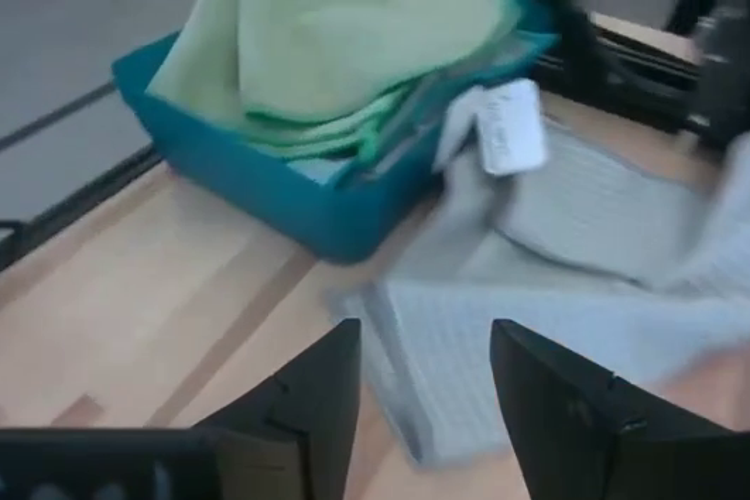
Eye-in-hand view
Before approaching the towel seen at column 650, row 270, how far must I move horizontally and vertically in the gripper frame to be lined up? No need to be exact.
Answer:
Right 14cm, then down 4cm.
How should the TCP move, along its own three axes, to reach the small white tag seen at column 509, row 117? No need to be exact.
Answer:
Right 6cm, then up 4cm, then forward 18cm.
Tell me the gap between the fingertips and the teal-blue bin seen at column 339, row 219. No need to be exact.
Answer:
Around 13cm.
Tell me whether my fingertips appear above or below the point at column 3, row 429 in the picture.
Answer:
Above.
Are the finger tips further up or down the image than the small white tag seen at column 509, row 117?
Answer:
Down.
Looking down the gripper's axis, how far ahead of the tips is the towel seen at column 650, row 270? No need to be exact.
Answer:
Around 14cm.
